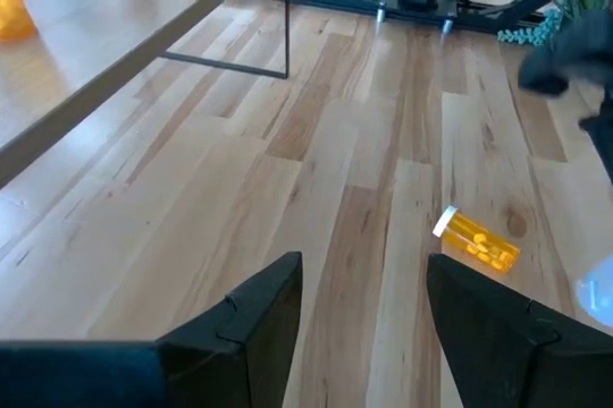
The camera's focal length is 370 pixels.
How far laterally do the gripper fingers have to travel to be aligned with the orange bottle @ (1, 17) in centimetres? Tell me briefly. -> Probably 17.3 centimetres left.
How far laterally do the gripper fingers have to travel to be aligned with the yellow bottle @ (465, 236) in centimetres? Tell me briefly. -> Probably 9.1 centimetres right.
If the hand keeps moving straight where it points, how far until the fingertips are level with the orange bottle @ (1, 17) in centimetres? Tell me briefly. -> Something like 9.9 centimetres.
